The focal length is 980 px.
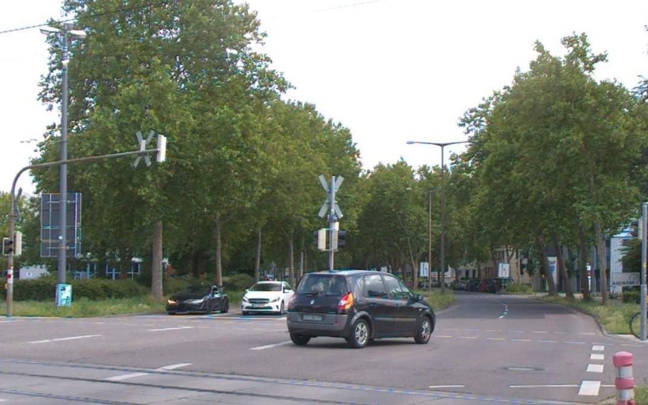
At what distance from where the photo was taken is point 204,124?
1832 inches

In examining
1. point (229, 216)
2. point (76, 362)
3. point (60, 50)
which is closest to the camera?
point (76, 362)

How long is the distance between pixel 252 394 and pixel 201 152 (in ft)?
116

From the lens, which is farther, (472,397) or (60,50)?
(60,50)

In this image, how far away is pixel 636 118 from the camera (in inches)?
1756

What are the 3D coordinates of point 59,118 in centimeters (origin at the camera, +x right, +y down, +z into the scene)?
(-1379, -412, 5165)

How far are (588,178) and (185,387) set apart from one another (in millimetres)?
36771

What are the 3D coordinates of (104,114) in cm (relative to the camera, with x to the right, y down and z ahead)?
(-1072, -410, 4848)

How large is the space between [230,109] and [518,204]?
24.2 meters

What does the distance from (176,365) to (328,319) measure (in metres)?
4.28

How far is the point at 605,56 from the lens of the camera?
152 feet

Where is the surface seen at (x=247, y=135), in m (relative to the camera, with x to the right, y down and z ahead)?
(-3.69, -3.09, 48.01)

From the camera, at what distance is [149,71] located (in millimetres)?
50899

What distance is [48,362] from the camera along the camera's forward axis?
56.0 ft

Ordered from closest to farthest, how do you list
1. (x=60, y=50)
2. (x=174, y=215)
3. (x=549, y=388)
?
(x=549, y=388)
(x=60, y=50)
(x=174, y=215)

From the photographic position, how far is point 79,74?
171ft

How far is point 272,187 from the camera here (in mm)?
63109

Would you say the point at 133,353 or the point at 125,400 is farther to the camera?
the point at 133,353

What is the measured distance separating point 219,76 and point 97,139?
1048 cm

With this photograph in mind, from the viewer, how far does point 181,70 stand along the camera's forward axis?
54090mm

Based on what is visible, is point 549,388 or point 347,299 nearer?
point 549,388

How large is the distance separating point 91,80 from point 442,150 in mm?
31318

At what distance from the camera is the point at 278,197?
62.5m
